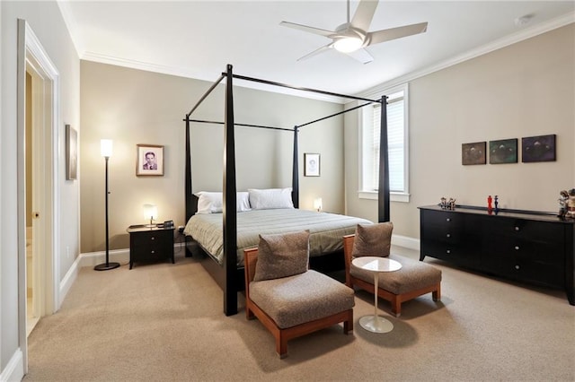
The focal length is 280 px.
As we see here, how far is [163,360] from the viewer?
1.95 m

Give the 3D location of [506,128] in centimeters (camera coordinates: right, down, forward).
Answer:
(285, -81, 371)

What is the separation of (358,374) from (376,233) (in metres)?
1.46

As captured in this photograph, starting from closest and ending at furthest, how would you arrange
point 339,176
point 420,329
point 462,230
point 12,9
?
point 12,9
point 420,329
point 462,230
point 339,176

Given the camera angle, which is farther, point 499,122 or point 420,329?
point 499,122

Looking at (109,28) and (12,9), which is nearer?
(12,9)

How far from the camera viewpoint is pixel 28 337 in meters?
2.19

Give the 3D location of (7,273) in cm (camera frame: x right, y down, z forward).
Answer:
(-161, 48, 164)

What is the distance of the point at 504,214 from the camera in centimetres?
339

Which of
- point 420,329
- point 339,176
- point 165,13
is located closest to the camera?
point 420,329

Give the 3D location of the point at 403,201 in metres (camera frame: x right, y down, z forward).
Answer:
(2.08, 0.18, 5.09)

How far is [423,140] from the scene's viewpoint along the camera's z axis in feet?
15.5

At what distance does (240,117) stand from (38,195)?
3.31 metres

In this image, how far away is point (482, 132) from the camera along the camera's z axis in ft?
13.0

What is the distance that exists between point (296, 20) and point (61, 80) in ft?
8.41

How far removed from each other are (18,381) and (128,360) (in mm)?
571

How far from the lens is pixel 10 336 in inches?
65.4

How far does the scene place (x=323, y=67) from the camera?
4.57m

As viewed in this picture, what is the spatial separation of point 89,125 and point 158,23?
183cm

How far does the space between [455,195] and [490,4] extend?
245 centimetres

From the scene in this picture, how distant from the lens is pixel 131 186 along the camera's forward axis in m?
4.34

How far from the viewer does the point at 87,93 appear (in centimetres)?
402

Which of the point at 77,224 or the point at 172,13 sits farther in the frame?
the point at 77,224
